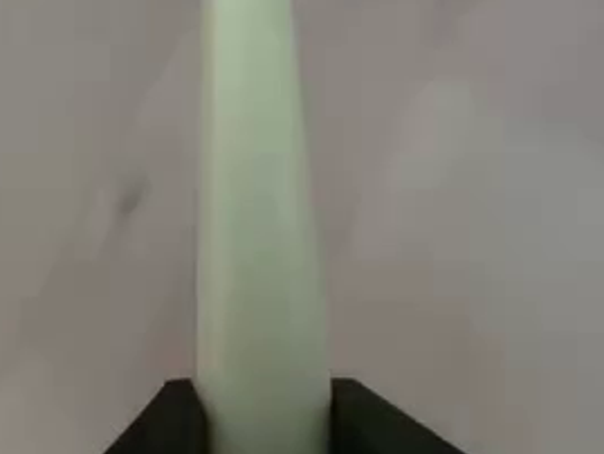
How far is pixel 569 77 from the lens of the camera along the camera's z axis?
130mm

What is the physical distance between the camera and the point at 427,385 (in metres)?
0.13

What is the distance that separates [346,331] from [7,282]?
60 mm

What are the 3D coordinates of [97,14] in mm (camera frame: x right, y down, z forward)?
(-36, -37, 126)

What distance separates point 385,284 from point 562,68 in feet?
0.15

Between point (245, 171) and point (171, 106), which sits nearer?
point (245, 171)

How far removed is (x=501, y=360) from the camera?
128 millimetres

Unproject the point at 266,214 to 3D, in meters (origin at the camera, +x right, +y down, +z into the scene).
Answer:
(-0.005, -0.002, 0.100)

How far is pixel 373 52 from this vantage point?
0.423 feet

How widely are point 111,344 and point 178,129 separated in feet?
0.13

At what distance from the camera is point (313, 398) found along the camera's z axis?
0.10 m

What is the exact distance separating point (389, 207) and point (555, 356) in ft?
0.12

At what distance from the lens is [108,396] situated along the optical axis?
0.12 metres

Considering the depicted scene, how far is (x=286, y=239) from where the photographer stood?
10.0cm

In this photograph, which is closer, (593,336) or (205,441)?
(205,441)

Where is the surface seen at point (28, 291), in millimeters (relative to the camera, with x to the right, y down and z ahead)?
(-49, 11, 123)

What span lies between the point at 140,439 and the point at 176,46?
7.2 cm

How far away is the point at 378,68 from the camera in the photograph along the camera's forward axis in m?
0.13

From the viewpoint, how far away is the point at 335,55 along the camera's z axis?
5.06 inches

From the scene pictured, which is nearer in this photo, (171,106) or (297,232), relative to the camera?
(297,232)
